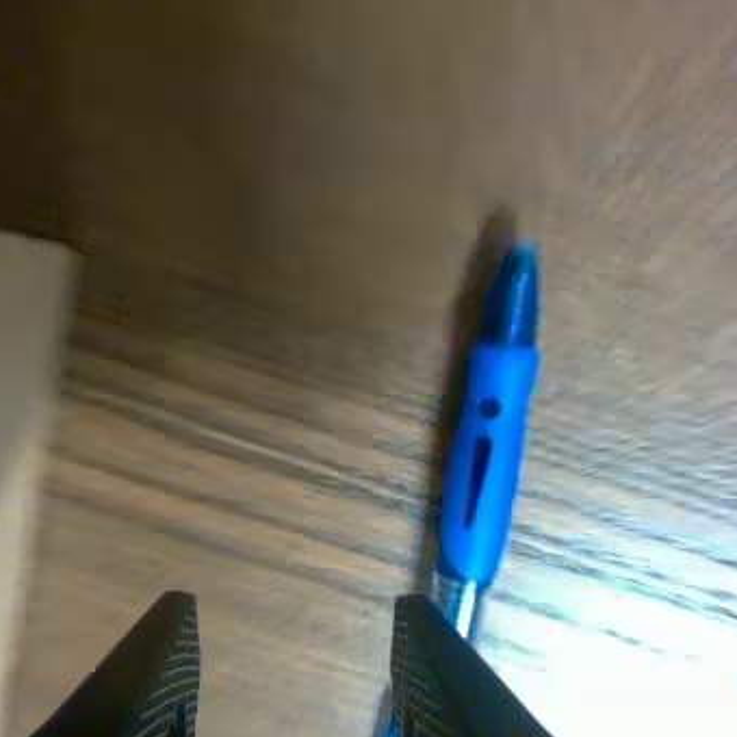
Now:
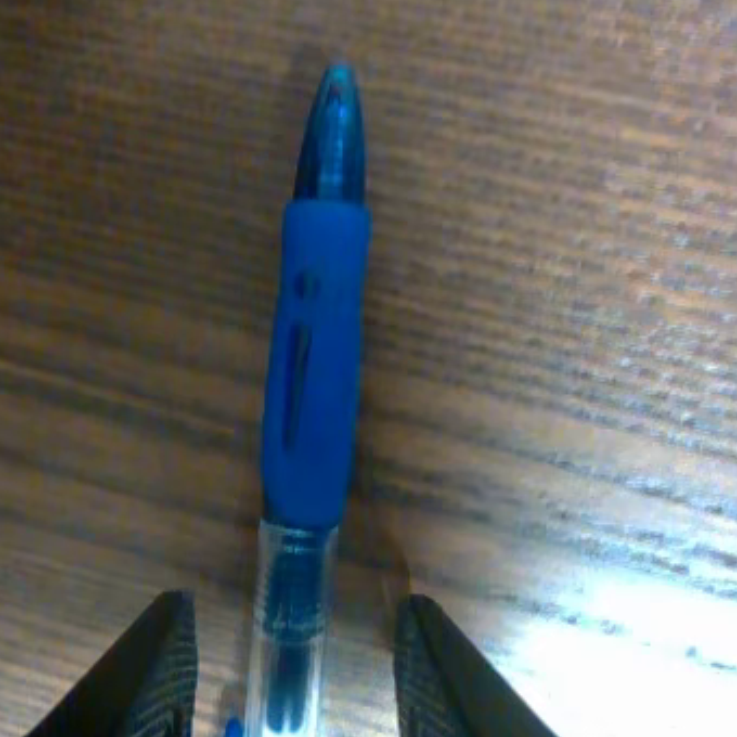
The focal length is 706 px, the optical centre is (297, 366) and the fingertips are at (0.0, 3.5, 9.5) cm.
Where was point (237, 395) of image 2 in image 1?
[415, 473]
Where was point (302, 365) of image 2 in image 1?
[483, 466]
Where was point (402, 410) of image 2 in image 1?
[544, 491]
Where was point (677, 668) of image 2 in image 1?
[725, 688]
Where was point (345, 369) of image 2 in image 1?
[513, 469]
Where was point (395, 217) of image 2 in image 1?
[550, 350]
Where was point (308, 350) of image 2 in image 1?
[488, 455]
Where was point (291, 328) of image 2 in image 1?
[476, 438]
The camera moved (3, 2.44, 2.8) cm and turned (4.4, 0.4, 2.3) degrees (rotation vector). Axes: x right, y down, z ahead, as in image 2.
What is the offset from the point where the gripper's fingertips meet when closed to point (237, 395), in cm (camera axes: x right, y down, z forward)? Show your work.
Match in image 1: (415, 473)
Lens distortion: small
With the camera's turn undone = (415, 473) rotated by (-4.4, -0.4, -2.3) degrees = (417, 524)
Disparity in x = 417 - 237 = 180 px
Pixels from centre = 417 - 297 = 120 px
Depth = (focal length · move right - pixels from centre · move ahead) / disparity = (706 · 3 - 120 · 2.8) / 180 = (2118 - 336) / 180 = 1782 / 180 = 9.9 cm
Right of the camera = (x - centre x) · depth / focal length = (237 - 297) · 9.9 / 706 = -0.8 cm
Down from the camera = (y - centre y) · depth / focal length = (395 - 366) · 9.9 / 706 = 0.4 cm
Offset = (right, down, depth) - fingertips = (-0.8, 0.4, 9.9) - (0.0, 3.5, 9.5) = (-0.8, -3.1, 0.4) cm
Would closing now pinch that exact spot? no
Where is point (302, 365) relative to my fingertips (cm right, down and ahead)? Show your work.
Match in image 1: (483, 466)
Lens distortion: small
With the camera's turn undone = (483, 466) rotated by (-4.4, -0.4, -2.3) degrees = (485, 514)
Disparity in x = 485 - 302 = 183 px
Pixels from centre = 485 - 297 = 188 px
Depth = (focal length · move right - pixels from centre · move ahead) / disparity = (706 · 3 - 188 · 2.8) / 183 = (2118 - 526.4) / 183 = 1591.6 / 183 = 8.7 cm
Right of the camera = (x - centre x) · depth / focal length = (302 - 297) · 8.7 / 706 = 0.1 cm
Down from the camera = (y - centre y) · depth / focal length = (365 - 366) · 8.7 / 706 = 0.0 cm
Offset = (right, down, depth) - fingertips = (0.1, 0.0, 8.7) - (0.0, 3.5, 9.5) = (0.1, -3.5, -0.8) cm
Would closing now pinch that exact spot? no
